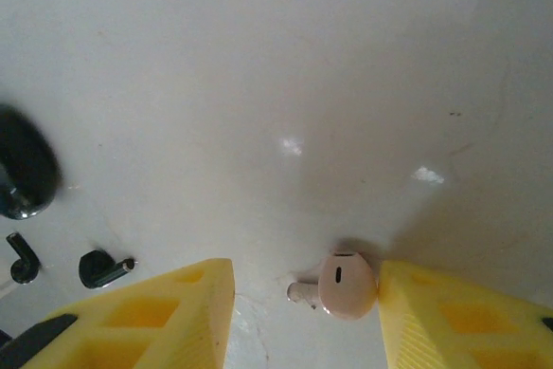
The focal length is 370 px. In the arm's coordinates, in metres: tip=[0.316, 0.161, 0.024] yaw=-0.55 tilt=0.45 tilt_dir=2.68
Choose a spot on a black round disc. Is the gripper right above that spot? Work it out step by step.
Black round disc: pixel (24, 162)
Where the gripper would land: (315, 262)
Error right in the image ≈ -0.120 m
Error up in the image ≈ 0.000 m
Image right, in the arm's axes = (cos(yaw), sin(yaw)) = (cos(-0.55), sin(-0.55)) = (0.853, -0.523)
Image up, in the arm's axes = (-sin(yaw), cos(yaw)) = (0.523, 0.853)
Move = error right × image right + error up × image up = -0.120 × (0.853, -0.523) + 0.000 × (0.523, 0.853) = (-0.102, 0.063) m
Goal = tip + move = (0.316, 0.161) + (-0.102, 0.063) = (0.214, 0.224) m
Length of the move = √((-0.102)² + 0.063²) = 0.120 m
Lined up (within 0.02 m)? 0.120 ≥ 0.02, so no
